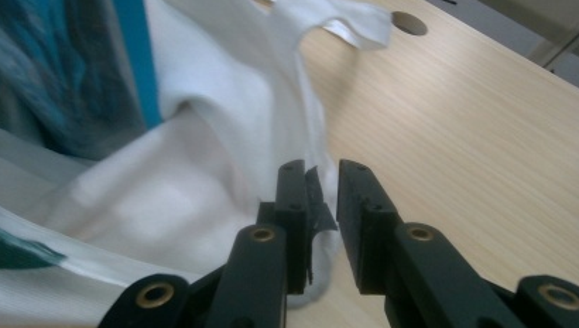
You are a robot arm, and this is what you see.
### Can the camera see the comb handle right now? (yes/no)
no

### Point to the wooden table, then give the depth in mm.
(473,127), 283 millimeters

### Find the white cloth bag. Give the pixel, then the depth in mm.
(206,178), 192 millimeters

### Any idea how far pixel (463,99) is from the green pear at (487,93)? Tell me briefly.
I can't find the green pear in this picture.

